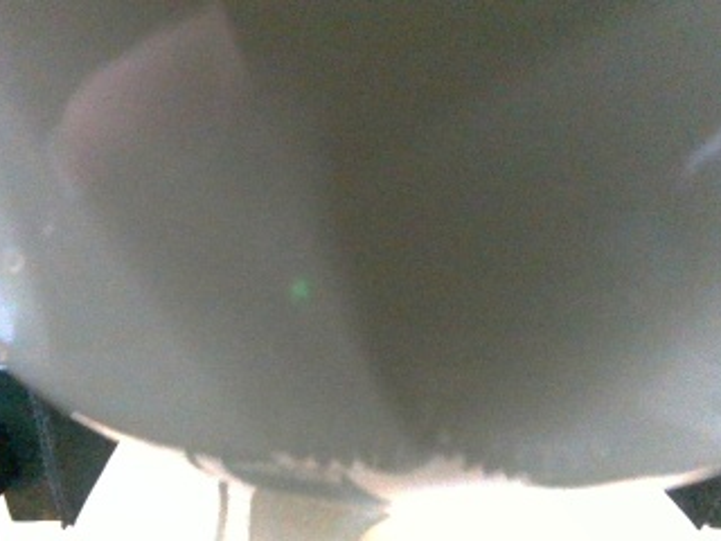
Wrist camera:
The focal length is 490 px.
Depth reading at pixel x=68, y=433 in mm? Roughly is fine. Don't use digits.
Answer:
sixty-seven millimetres
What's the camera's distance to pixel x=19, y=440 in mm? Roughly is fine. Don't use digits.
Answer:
sixty-three millimetres
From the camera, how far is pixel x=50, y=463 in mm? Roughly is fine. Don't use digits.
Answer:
sixty-five millimetres
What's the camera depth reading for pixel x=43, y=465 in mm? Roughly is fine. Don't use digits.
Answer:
sixty-four millimetres
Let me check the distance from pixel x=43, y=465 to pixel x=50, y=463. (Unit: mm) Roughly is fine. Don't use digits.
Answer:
one millimetre
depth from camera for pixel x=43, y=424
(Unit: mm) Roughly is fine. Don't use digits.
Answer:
sixty-four millimetres
